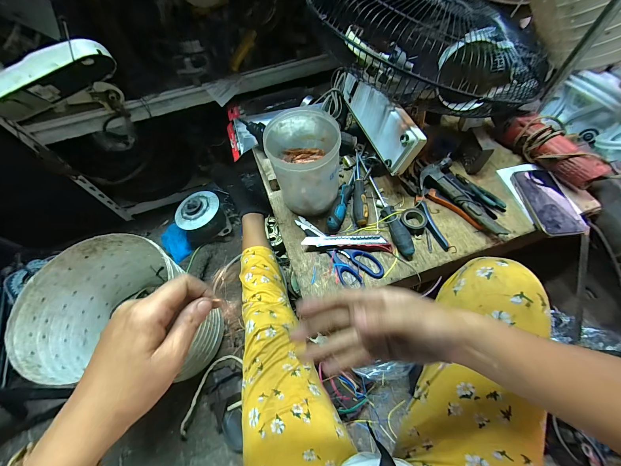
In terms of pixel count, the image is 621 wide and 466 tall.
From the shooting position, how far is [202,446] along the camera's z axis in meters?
0.67

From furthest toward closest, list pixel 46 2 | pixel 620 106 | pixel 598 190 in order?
pixel 620 106
pixel 598 190
pixel 46 2

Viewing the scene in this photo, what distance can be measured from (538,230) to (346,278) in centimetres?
39.6

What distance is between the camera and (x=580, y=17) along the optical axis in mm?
585

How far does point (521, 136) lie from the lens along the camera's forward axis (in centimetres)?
59.5

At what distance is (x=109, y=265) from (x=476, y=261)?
722mm

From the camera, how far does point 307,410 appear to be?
460 mm

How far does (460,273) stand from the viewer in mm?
384

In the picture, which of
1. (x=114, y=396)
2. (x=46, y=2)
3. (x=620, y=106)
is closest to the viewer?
(x=114, y=396)

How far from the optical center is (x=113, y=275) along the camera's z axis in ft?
2.02

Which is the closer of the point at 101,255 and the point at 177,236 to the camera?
the point at 101,255

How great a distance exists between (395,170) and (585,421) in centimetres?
43.5

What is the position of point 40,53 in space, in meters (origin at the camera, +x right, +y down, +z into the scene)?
(-0.534, -0.354, 0.520)

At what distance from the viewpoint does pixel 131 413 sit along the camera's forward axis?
18.7 cm

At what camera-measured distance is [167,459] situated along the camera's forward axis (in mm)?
664

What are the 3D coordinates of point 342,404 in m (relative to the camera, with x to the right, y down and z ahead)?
(0.079, 0.421, 0.646)

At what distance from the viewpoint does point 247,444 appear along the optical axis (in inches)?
17.59

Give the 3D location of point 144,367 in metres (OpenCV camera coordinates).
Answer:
(-0.121, 0.098, 0.192)

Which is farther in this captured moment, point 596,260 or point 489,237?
point 596,260

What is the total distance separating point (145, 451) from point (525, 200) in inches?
42.72

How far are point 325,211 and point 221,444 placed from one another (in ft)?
2.12

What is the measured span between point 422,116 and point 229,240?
720mm

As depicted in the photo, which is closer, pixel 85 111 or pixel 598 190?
pixel 598 190
